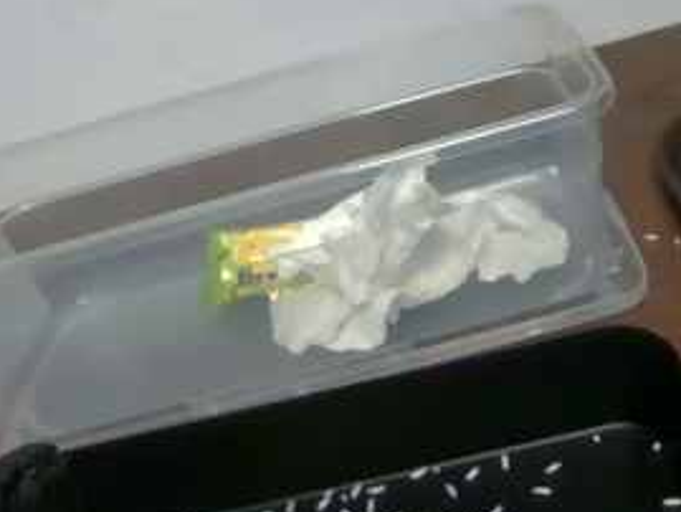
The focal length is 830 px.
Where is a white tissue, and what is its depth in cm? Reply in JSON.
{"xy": [393, 247], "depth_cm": 35.0}
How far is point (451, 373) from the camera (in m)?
0.303
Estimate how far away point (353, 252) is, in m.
0.351
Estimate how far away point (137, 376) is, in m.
0.397
